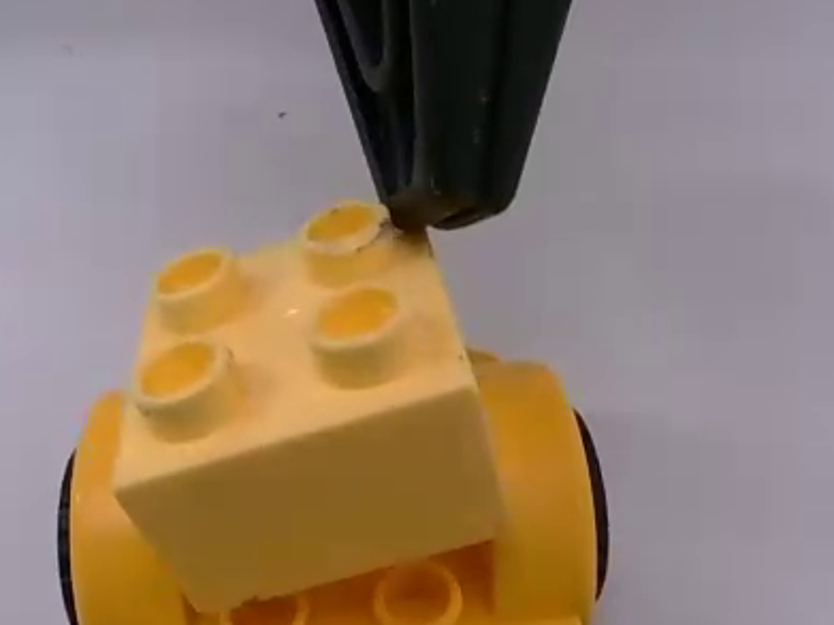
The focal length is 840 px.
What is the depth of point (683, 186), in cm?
17.1
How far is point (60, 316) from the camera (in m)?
0.153
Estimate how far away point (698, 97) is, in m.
0.193
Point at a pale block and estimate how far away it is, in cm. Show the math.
Location: (314, 478)
Endpoints: (120, 450), (469, 358)
Size in pixels = √((469 - 120)² + (450 - 358)²) = 361 px
Physical size ≈ 3.2 cm
Distance = focal length × physical size / size in pixels = 840 × 3.2 / 361 = 7.4 cm
